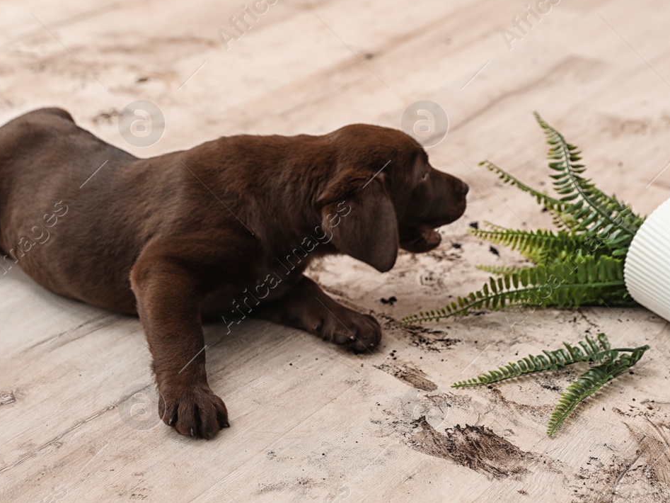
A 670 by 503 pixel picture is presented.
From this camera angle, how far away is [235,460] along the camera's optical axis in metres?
2.47

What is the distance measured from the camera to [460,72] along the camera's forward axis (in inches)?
189

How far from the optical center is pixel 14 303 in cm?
309

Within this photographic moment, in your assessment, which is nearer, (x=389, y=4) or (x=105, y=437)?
(x=105, y=437)

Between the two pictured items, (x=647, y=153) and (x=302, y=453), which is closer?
(x=302, y=453)

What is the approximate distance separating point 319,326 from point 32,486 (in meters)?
0.94

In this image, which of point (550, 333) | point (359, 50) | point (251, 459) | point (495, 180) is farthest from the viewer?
point (359, 50)

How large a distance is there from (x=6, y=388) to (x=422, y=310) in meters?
1.23

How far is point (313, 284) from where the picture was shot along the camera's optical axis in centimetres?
305

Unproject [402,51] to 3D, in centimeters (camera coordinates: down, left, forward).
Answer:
(-95, -32, 501)

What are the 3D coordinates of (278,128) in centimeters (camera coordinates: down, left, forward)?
(-49, 23, 418)

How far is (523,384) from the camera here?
2.78 m

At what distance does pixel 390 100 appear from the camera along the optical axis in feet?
14.7

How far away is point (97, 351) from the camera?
2877 millimetres

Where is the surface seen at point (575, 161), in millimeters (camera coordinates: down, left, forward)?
(-281, -748, 3289)

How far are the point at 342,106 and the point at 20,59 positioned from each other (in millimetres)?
1584

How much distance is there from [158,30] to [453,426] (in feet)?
10.7

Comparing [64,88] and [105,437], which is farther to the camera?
[64,88]

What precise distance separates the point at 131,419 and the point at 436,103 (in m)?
2.35

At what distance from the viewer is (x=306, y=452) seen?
2509mm

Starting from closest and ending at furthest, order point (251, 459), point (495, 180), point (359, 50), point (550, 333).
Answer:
point (251, 459) → point (550, 333) → point (495, 180) → point (359, 50)

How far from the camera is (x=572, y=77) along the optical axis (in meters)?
4.73

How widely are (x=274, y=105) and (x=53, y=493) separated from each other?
238 cm
